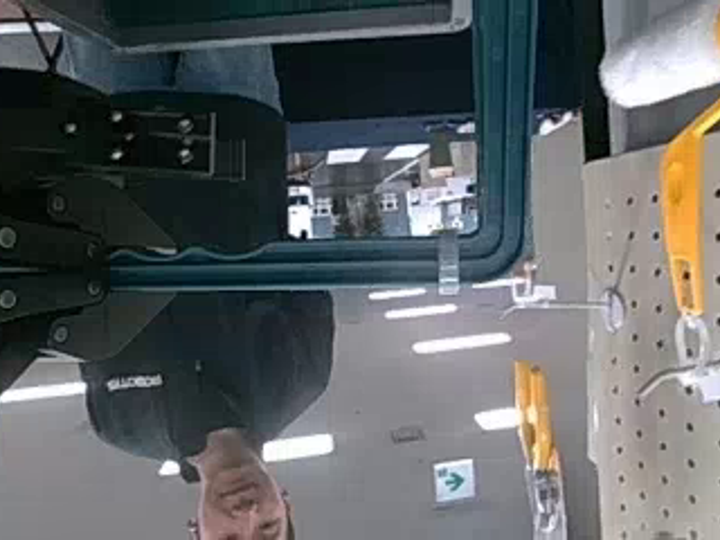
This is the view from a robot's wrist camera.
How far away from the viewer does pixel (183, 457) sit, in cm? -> 100.3 cm
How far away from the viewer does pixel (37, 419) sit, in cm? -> 340.5 cm
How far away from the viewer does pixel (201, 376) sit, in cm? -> 100.3 cm
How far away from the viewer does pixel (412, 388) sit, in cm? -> 380.2 cm
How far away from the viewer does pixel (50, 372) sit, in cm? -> 348.3 cm
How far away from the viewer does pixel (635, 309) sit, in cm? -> 40.5 cm
